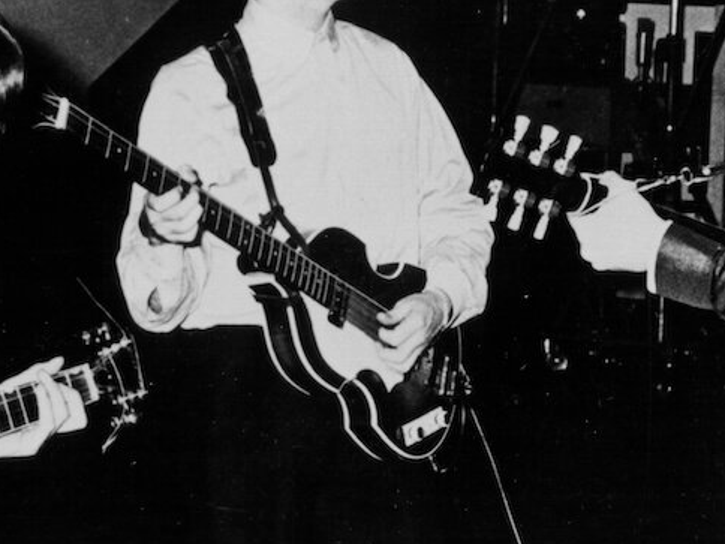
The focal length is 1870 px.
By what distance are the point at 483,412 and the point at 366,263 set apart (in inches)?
202

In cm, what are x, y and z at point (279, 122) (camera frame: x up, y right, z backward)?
(27, -15, -340)

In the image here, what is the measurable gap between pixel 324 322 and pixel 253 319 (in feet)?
0.41

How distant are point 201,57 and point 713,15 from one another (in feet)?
21.8

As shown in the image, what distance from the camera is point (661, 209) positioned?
112 inches

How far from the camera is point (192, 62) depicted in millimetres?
3389

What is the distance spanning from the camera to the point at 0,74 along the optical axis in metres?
2.73

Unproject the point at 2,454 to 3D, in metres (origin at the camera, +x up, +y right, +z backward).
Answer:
(-0.28, -0.55, -2.90)

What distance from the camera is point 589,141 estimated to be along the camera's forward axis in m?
9.41

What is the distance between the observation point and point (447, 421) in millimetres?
3454

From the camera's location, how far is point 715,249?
8.47ft

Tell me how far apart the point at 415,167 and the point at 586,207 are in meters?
0.75

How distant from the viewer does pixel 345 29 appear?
357 centimetres

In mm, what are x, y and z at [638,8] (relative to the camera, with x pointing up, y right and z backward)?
(1358, 1423, -9565)

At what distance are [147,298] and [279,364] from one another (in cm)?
26

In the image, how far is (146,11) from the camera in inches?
395

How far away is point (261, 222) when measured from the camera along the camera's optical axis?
335cm
